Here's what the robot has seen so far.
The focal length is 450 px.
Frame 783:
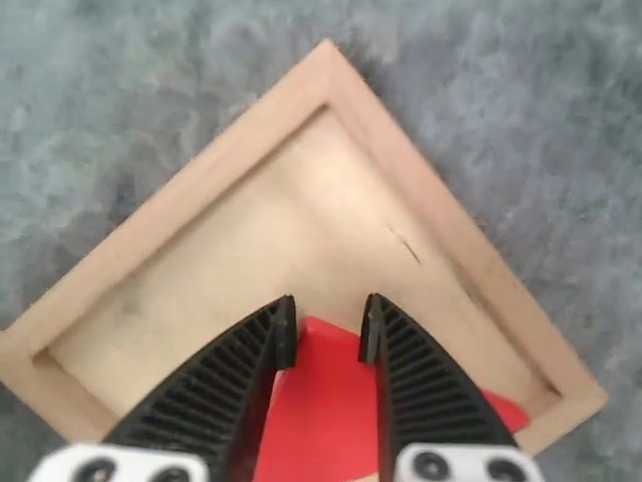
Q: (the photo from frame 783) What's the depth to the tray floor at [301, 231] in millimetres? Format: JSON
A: {"answer_mm": 118}
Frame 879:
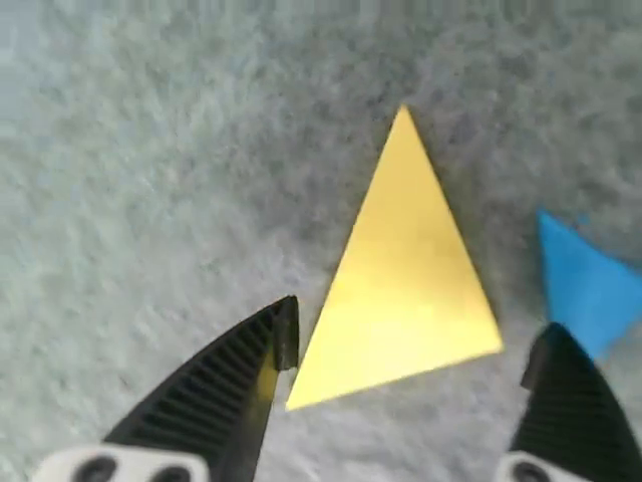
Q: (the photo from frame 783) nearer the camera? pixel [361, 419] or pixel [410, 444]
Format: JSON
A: {"answer": "pixel [410, 444]"}
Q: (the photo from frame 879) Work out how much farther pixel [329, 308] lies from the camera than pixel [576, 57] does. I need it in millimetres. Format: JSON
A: {"answer_mm": 31}
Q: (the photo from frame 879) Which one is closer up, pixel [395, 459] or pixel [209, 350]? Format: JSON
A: {"answer": "pixel [209, 350]"}
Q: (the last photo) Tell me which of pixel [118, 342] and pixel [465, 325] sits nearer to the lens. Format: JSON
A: {"answer": "pixel [465, 325]"}
